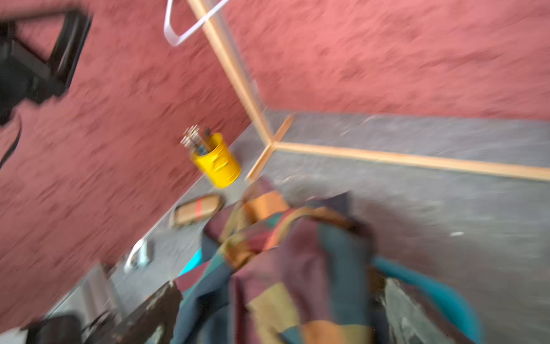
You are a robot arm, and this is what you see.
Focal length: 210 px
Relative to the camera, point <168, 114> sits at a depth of 27in.
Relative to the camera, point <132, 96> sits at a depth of 24in.
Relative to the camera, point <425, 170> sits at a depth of 17in.
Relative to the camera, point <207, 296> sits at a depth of 9in.
